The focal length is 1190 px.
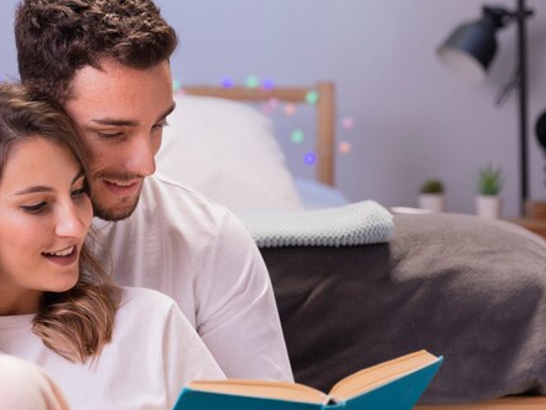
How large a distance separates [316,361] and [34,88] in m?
0.68

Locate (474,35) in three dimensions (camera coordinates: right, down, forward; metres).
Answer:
(0.58, -0.49, 3.46)

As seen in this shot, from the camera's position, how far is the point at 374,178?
12.2 feet

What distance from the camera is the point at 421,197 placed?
3.59m

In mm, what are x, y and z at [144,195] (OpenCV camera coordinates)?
(-180, -14, 1661)

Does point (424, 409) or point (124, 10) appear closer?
point (124, 10)

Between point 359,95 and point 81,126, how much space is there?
232cm

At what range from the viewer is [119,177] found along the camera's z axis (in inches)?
57.5

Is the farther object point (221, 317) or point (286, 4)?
point (286, 4)

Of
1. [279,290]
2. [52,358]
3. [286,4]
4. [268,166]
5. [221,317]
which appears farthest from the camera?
[286,4]

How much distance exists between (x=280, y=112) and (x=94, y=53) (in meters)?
2.17

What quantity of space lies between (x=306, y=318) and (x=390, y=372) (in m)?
0.66

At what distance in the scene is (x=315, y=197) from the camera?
307cm

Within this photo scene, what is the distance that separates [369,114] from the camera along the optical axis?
3715 mm

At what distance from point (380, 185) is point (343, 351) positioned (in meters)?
1.89

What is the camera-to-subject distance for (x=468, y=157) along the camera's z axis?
3.77m

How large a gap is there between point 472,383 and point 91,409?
31.3 inches

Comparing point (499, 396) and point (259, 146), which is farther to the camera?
point (259, 146)

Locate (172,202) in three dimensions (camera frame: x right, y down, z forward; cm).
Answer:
(-14, 0, 167)

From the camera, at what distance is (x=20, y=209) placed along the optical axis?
1.34 m

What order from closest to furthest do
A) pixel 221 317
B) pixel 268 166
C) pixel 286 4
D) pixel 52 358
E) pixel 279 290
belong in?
pixel 52 358 < pixel 221 317 < pixel 279 290 < pixel 268 166 < pixel 286 4

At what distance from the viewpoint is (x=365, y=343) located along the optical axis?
189cm

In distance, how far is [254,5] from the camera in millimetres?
3630
